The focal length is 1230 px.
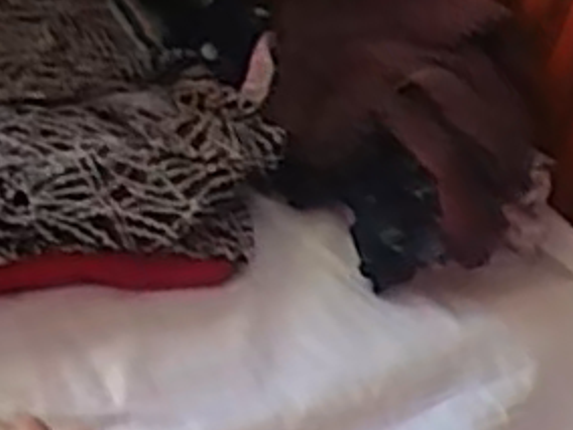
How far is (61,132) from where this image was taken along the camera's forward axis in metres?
0.822

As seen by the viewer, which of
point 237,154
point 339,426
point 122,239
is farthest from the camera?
point 237,154

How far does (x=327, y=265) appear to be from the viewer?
81.6cm

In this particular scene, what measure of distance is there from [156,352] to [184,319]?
40 mm

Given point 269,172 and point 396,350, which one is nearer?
point 396,350

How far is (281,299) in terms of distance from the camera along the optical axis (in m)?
0.796

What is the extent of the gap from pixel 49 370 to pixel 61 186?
0.389 feet

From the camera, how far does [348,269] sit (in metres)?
0.810

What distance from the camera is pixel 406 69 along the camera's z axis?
82.5 centimetres

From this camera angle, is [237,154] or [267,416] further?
[237,154]

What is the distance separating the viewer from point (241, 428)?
693 mm

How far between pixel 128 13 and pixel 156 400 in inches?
17.72

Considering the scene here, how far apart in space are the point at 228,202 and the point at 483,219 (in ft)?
0.546

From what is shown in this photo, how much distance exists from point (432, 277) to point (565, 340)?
0.302 feet

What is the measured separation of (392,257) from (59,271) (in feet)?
0.693

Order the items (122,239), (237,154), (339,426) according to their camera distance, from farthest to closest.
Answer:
(237,154), (122,239), (339,426)

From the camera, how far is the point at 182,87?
0.937 meters

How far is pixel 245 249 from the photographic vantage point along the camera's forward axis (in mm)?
811

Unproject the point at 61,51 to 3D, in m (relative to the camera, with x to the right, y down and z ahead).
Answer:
(-0.170, -0.123, 0.931)

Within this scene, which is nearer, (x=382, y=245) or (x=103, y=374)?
(x=103, y=374)

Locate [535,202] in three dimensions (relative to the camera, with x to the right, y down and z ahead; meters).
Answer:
(0.170, -0.008, 0.844)

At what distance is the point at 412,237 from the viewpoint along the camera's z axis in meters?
0.781

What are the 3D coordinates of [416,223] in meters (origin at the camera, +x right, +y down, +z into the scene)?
(0.082, 0.005, 0.774)
